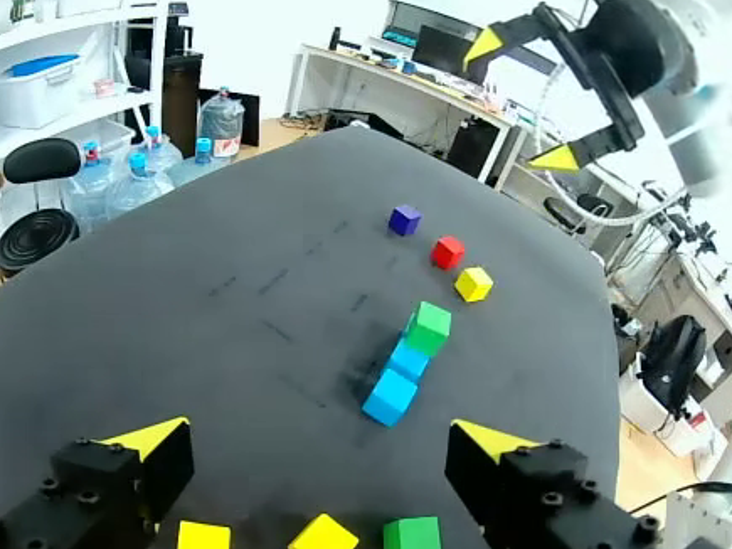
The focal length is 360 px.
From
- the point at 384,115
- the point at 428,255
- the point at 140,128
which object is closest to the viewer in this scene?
the point at 428,255

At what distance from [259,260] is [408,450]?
0.810 ft

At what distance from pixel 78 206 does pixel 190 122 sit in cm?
95.7

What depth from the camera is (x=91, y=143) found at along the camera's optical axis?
975 millimetres

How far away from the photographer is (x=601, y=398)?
0.38 meters

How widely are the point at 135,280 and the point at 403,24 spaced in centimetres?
346.2

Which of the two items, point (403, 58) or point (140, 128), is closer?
point (140, 128)

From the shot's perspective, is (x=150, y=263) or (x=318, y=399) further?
(x=150, y=263)

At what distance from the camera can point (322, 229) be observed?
450mm

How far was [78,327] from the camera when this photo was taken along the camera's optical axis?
238 mm

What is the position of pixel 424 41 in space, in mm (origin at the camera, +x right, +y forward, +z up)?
(517, 2309, 1812)

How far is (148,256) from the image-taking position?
32.6cm

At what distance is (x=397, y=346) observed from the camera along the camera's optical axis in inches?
11.92

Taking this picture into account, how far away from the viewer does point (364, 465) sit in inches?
9.57

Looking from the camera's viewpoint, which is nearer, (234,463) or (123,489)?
(123,489)

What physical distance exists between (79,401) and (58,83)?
131.1 cm

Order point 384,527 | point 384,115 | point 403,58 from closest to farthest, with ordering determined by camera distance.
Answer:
point 384,527 → point 403,58 → point 384,115

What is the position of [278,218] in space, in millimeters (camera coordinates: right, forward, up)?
(-112, 443, 74)

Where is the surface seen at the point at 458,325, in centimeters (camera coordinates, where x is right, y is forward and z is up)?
(10.7, 39.3, -5.7)

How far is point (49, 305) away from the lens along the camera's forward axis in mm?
238

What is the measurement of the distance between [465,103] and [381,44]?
1335mm

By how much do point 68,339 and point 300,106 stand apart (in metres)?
3.12

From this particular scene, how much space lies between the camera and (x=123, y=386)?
22.0 centimetres
